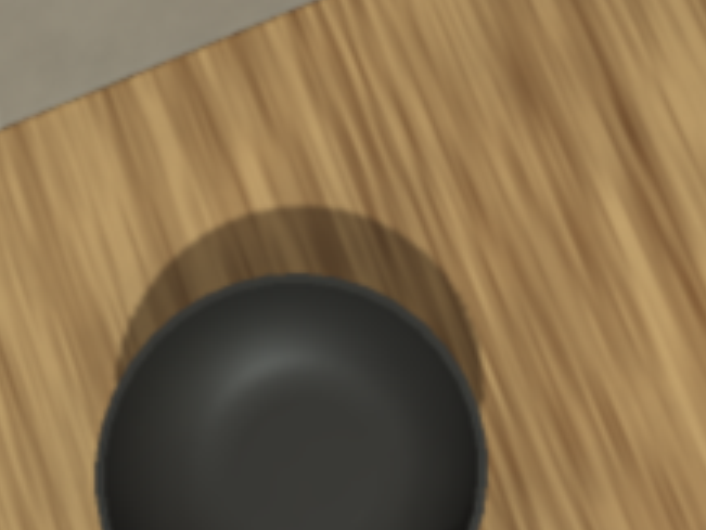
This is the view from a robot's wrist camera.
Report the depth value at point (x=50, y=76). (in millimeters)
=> About 1354 mm.
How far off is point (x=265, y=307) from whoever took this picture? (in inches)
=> 15.8 in, roughly.
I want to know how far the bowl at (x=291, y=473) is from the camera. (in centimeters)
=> Depth: 40.5 cm.
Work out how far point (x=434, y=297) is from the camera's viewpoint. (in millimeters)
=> Estimated at 416 mm.
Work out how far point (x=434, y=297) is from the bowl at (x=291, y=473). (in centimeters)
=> Best guess: 7.7 cm.
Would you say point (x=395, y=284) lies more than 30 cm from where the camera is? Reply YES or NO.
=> YES.
